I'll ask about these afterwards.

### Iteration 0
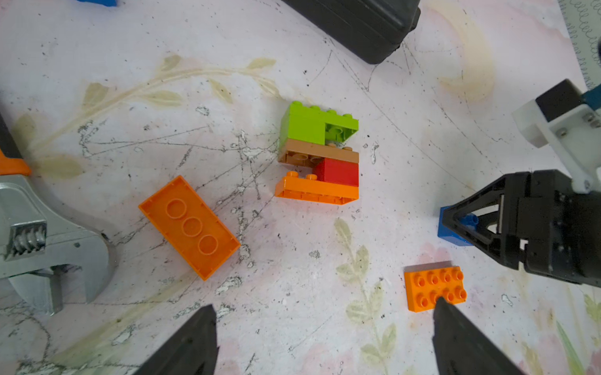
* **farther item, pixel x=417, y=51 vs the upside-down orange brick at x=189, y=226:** Pixel x=417, y=51
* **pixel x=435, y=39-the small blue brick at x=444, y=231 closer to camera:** The small blue brick at x=444, y=231
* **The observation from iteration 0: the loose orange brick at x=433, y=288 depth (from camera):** 245 mm
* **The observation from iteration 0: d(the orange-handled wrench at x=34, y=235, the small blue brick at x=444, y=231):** 316 mm

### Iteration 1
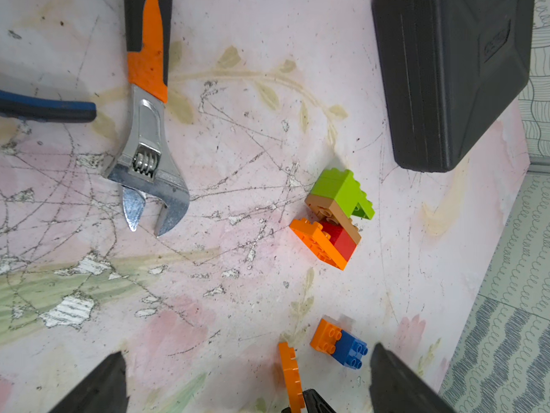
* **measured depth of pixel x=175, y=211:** 188 mm
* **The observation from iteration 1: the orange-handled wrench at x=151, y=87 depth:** 165 mm
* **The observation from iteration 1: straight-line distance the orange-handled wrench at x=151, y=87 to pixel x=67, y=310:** 140 mm
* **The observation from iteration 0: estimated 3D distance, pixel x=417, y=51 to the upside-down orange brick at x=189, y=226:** 319 mm
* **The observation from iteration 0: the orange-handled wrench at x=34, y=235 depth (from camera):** 170 mm
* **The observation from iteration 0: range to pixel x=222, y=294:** 204 mm
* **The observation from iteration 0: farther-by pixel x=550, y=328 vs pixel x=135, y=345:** 112 mm
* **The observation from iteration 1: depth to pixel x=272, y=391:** 307 mm
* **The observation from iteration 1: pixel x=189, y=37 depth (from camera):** 186 mm
